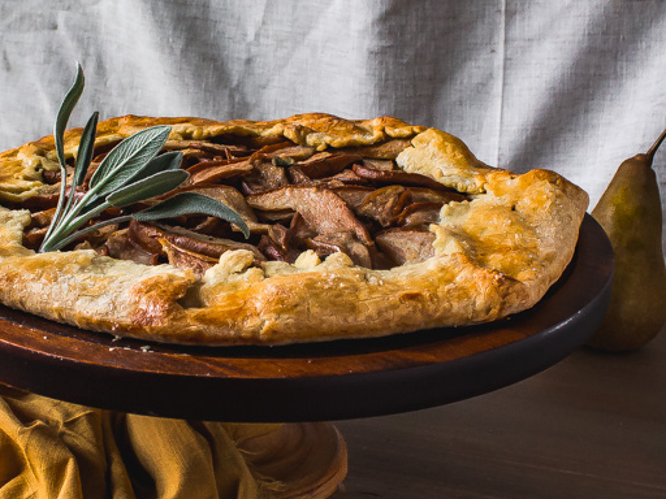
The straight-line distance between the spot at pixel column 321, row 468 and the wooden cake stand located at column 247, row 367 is 155 mm.
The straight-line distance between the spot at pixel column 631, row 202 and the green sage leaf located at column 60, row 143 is 331 mm.
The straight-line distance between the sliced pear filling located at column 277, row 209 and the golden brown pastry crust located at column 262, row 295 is 120 mm.
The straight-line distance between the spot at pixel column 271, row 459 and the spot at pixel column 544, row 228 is 173 mm.
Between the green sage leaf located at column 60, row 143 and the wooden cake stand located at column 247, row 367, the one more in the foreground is the wooden cake stand.
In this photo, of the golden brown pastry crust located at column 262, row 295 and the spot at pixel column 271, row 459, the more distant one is the spot at pixel column 271, row 459.
